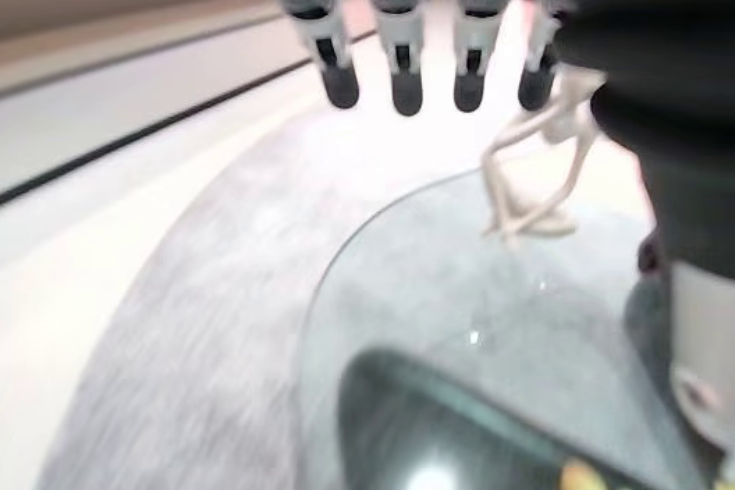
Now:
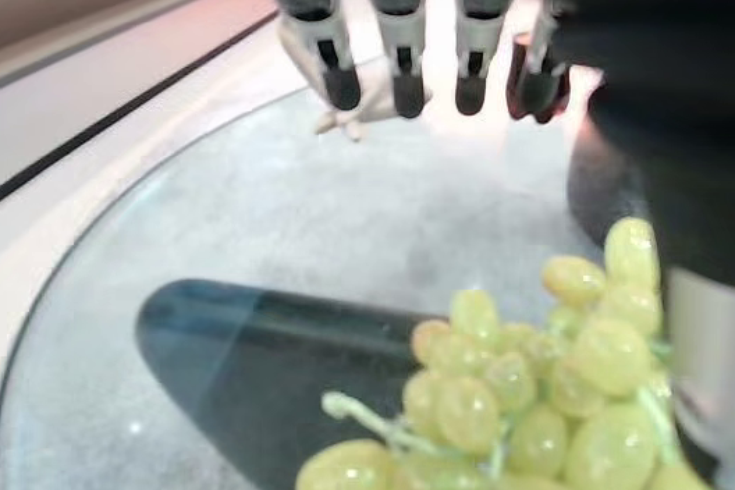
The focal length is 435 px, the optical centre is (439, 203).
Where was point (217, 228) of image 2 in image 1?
[430, 322]
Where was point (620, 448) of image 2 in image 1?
out of view
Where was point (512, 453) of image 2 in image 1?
out of view
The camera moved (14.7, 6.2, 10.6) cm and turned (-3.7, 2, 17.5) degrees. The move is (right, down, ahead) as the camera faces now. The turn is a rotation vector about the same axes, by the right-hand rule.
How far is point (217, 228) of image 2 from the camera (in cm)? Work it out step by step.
In image 1: (430, 322)
Lens distortion: small
Without the rotation = (430, 322) rotated by (3.7, -2, -17.5) degrees = (447, 292)
Disparity in x = 447 − 217 = 230 px
Pixels from centre = 447 − 439 = 8 px
Depth = (focal length × move right − pixels from centre × move ahead) ÷ disparity = (435 × 14.7 − 8 × 10.6) ÷ 230 = (6394.5 − 84.8) ÷ 230 = 6309.7 ÷ 230 = 27.4 cm
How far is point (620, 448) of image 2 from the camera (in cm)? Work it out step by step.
In image 1: out of view, so can't triangulate
Depth by eye ≈ 12.1 cm
